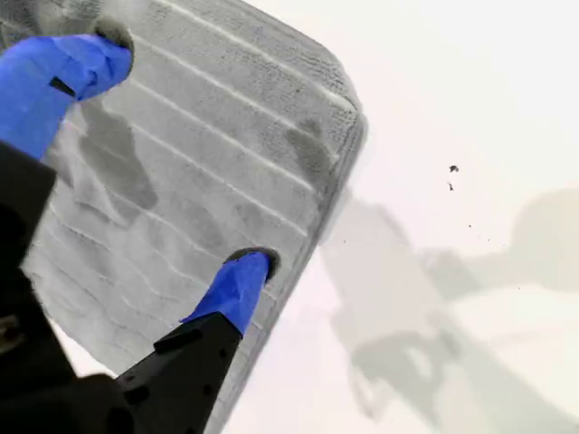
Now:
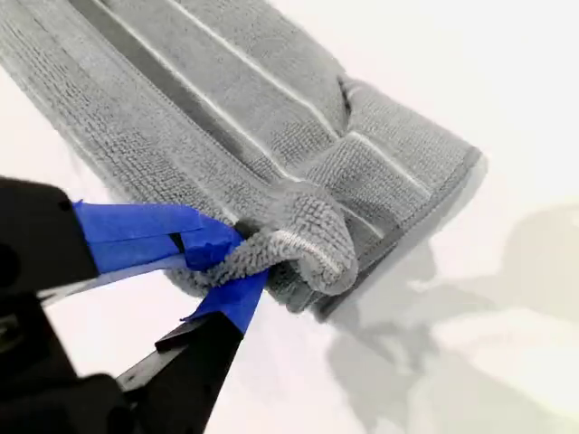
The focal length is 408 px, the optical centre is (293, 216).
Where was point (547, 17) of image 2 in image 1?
[377, 167]
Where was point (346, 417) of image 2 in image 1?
out of view
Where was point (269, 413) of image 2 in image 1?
out of view
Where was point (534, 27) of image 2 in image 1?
[370, 174]
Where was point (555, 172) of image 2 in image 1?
[406, 276]
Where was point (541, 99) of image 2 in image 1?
[385, 224]
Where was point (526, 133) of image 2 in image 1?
[381, 248]
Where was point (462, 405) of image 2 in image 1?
out of view
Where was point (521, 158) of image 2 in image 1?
[382, 266]
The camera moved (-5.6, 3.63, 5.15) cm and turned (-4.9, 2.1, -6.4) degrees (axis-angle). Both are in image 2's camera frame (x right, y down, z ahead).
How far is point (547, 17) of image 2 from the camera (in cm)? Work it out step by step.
In image 1: (377, 167)
Lens distortion: small
Without the rotation = (377, 167) rotated by (4.9, -2.1, 6.4) degrees = (369, 141)
Shift in x = 369 − 547 = -178 px
Pixels from centre = 369 − 293 = 76 px
Depth = (focal length × move right − pixels from centre × move ahead) ÷ shift = (408 × (-5.6) − 76 × 5.15) ÷ (-178) = (-2284.8 − 391.4) ÷ (-178) = -2676.2 ÷ (-178) = 15.0 cm
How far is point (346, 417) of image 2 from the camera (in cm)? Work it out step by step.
In image 1: out of view, so can't triangulate
Depth ≈ 21.7 cm
